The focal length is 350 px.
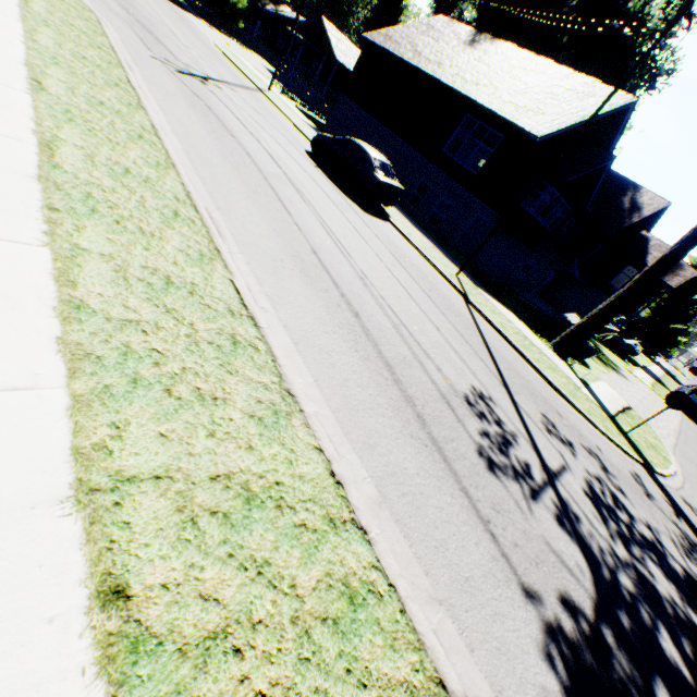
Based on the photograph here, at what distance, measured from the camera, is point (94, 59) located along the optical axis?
823 cm

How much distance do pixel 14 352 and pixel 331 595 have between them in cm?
294

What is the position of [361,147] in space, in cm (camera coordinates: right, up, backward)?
(50, 802, -1391)

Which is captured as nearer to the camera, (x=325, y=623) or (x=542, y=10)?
(x=325, y=623)

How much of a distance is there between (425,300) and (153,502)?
8083mm

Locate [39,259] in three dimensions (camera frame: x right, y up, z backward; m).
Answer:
(-2.91, 0.84, -3.28)

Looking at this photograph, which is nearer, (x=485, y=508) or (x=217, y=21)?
(x=485, y=508)

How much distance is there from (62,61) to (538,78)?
2241 centimetres

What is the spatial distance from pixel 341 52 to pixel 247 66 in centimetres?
1364

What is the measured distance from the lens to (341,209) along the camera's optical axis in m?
11.3

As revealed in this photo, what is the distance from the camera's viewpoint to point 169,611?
2.01m

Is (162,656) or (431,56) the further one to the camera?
(431,56)

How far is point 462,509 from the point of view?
419 centimetres

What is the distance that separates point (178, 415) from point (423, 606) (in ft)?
8.77

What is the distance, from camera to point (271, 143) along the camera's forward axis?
12.7 m

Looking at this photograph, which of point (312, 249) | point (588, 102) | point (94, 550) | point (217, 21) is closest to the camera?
point (94, 550)

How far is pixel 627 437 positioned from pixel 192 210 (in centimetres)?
1264

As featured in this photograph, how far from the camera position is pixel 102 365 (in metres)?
2.87

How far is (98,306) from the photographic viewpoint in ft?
10.7

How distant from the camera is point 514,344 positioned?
35.3 feet

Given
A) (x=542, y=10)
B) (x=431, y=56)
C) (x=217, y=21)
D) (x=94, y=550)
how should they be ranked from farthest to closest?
(x=217, y=21), (x=542, y=10), (x=431, y=56), (x=94, y=550)

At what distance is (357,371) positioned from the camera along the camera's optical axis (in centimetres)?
508

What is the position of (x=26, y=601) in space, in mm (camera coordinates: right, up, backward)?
(-1617, -1272, -1751)
